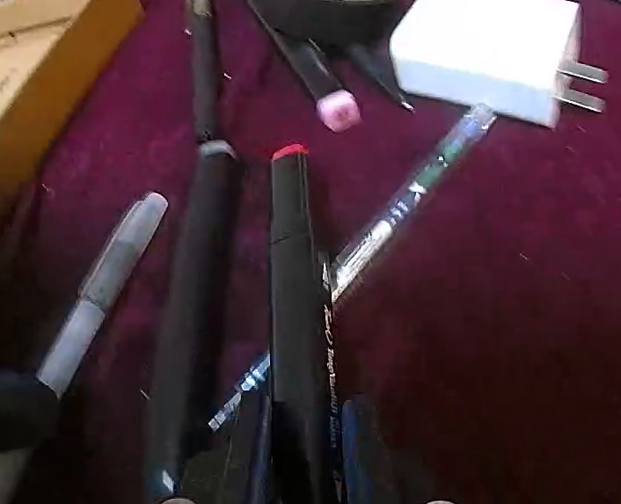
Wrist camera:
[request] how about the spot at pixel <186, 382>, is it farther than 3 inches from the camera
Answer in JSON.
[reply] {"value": true}
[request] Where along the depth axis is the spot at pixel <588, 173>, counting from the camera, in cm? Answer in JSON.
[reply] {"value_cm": 15.5}
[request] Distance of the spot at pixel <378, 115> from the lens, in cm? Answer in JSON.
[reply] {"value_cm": 19.2}
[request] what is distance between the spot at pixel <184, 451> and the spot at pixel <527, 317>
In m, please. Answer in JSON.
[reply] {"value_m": 0.101}
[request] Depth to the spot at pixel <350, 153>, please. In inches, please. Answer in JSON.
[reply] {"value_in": 7.4}
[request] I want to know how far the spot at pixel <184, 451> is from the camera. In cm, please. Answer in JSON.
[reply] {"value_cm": 13.7}
